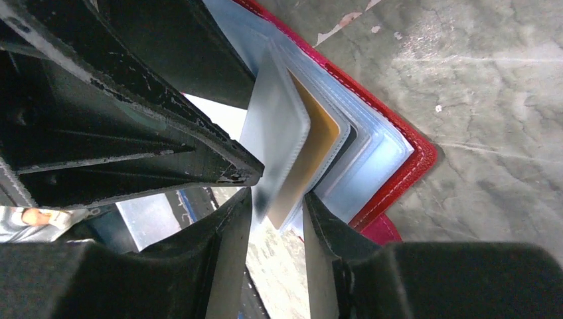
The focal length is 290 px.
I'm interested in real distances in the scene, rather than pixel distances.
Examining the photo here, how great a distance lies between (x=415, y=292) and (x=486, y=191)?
3.44 inches

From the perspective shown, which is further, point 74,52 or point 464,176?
point 464,176

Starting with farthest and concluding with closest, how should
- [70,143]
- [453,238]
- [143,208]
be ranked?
1. [143,208]
2. [453,238]
3. [70,143]

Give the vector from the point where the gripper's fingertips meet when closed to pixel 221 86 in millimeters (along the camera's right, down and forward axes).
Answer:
(-28, -56, 0)

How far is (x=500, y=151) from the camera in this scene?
0.297 feet

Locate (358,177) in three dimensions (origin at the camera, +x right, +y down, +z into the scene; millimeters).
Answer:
(31, 8, 123)

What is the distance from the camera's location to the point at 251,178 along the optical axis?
12.4cm

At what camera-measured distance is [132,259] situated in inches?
1.54

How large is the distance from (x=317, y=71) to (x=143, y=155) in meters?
0.077

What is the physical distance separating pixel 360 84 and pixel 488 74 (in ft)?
0.145

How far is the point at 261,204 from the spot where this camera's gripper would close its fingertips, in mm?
11

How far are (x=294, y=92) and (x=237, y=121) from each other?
81 mm

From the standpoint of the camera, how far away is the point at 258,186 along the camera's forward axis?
14.4cm

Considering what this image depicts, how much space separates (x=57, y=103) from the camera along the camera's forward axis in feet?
0.271

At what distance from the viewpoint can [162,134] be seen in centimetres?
9.7

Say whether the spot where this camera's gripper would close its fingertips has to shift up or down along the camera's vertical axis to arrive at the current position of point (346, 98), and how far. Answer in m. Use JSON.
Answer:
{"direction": "up", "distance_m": 0.043}

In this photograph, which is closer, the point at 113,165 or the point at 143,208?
the point at 113,165

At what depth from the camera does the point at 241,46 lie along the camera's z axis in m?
0.146

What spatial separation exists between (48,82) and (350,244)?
0.302ft

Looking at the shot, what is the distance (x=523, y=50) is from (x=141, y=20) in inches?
5.38

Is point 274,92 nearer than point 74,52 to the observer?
No

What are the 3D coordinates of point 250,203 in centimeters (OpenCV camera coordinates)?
(-1.7, 2.1, 13.5)

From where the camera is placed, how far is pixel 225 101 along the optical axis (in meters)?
0.157

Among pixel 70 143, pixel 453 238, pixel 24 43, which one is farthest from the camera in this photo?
pixel 453 238

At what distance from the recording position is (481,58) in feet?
0.280

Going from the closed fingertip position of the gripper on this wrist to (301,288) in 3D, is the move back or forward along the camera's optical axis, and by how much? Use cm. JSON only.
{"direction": "forward", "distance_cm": 6.1}

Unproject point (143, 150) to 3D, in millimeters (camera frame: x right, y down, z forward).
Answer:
(-49, -3, 98)
